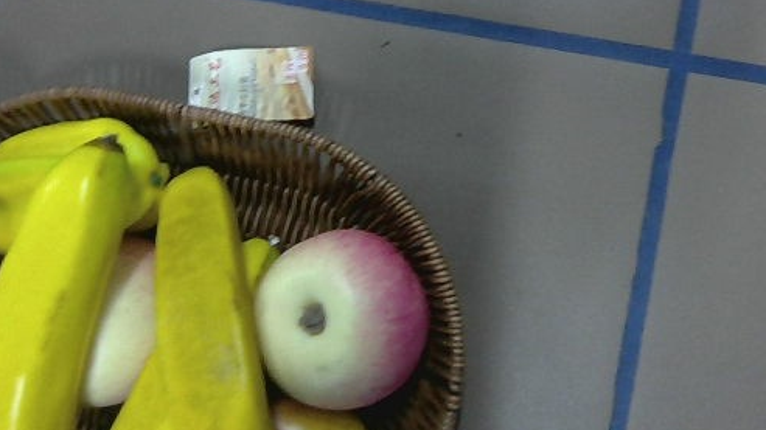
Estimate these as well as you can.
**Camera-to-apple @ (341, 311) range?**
310 millimeters

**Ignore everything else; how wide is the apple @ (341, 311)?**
76 millimeters

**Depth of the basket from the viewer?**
384 millimeters

